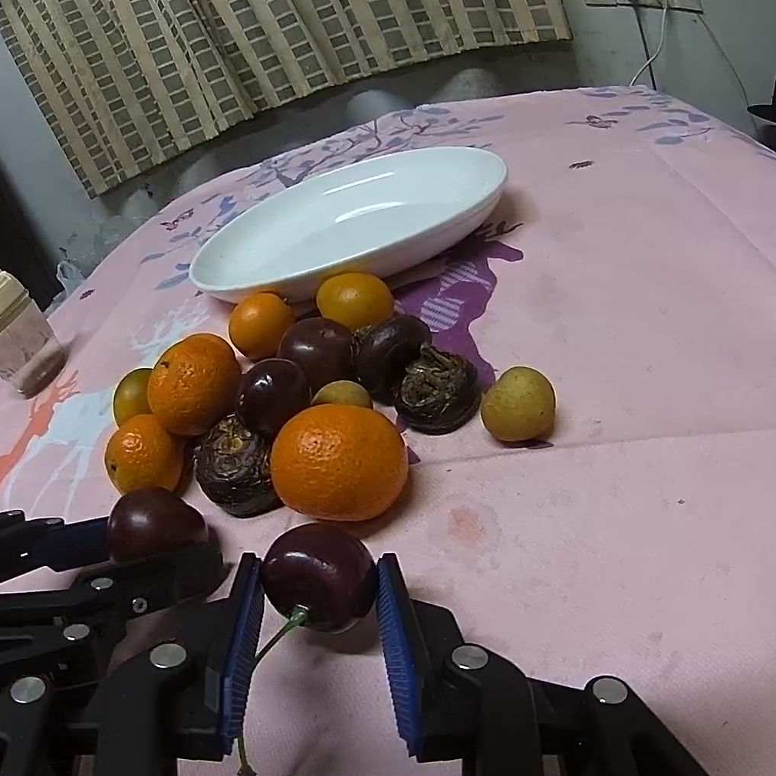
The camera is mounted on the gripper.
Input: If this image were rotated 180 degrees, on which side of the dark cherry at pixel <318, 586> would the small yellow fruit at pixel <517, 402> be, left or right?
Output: left
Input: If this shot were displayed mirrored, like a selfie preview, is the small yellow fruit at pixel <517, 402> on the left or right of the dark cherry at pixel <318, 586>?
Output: left
